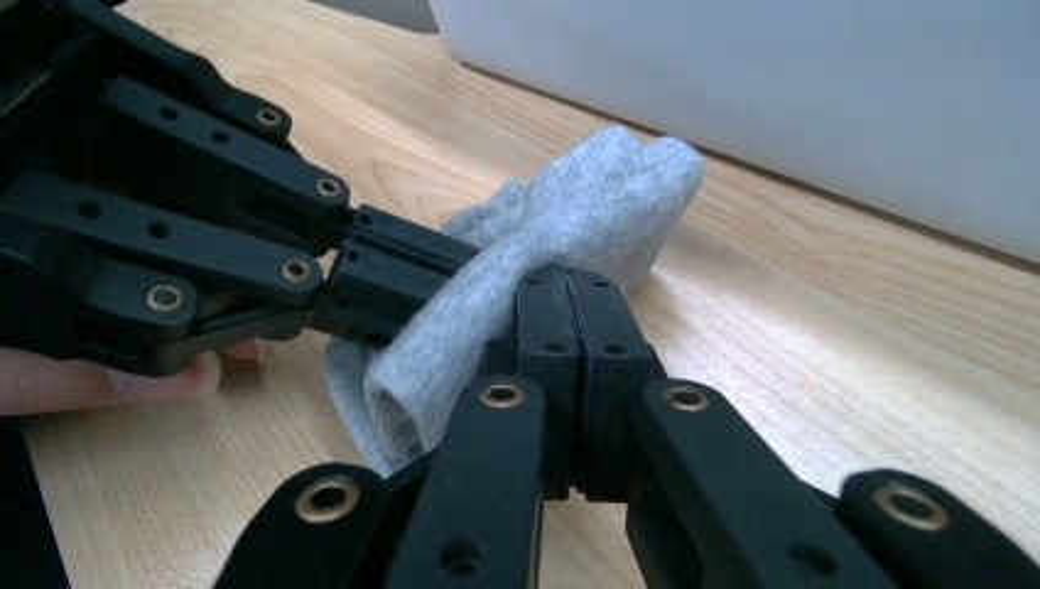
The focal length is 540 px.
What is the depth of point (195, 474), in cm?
14.0
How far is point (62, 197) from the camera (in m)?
0.088
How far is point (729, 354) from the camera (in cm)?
13.4
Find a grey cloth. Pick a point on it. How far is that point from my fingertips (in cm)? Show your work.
Where the fingertips would meet: pixel (561, 325), depth ~ 11.2 cm
Grey cloth: pixel (589, 219), depth ~ 9.2 cm
Ahead = object depth - fingertip depth = 9.2 - 11.2 = -2.0 cm
Right of the fingertips ~ 0.3 cm
Down from the fingertips ~ -1.9 cm
Distance = sqrt(ahead**2 + right**2 + down**2) = sqrt((-2.0)**2 + 0.3**2 + (-1.9)**2) = 2.8 cm
